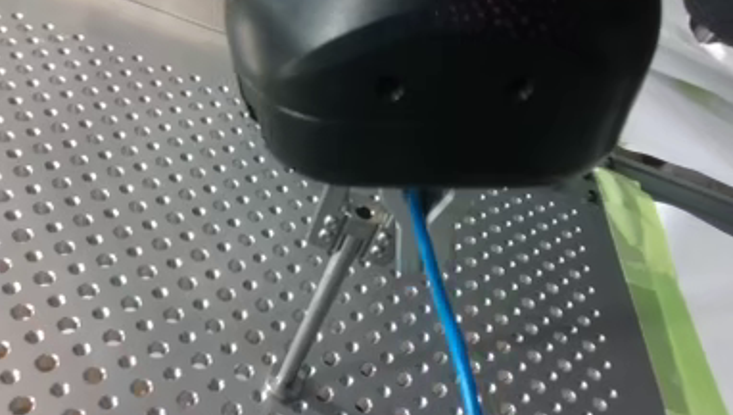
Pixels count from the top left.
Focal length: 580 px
Depth-wise, the surface at x=183, y=100 or the surface at x=332, y=348: which comes first? Reply in plain English.
Answer: Going with the surface at x=332, y=348.
What's the camera's distance to the surface at x=100, y=312? A rough figure will do. Reply in plain English.
Answer: Looks like 28 cm.
Tell me the distance from the viewpoint to the surface at x=129, y=75. A rough figure will do. Reply in plain English.
Answer: 40 cm.
Tell me: the surface at x=0, y=31 or the surface at x=712, y=279, which is nearer the camera? Reply in plain English.
Answer: The surface at x=0, y=31 is in front.
The surface at x=513, y=223 — depth? A rough figure will do. Reply in plain English.
Answer: Somewhere near 42 cm.
